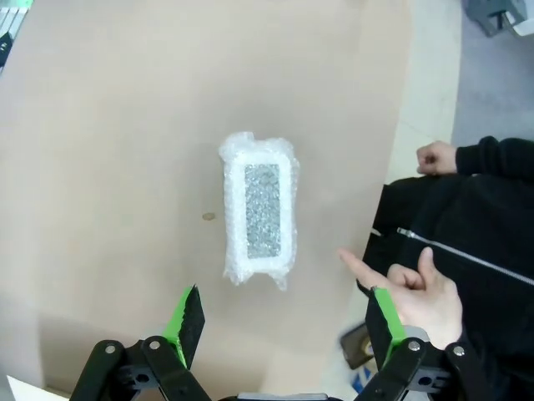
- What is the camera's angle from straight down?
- Approximately 15 degrees
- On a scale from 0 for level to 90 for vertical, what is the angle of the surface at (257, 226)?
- Approximately 2 degrees
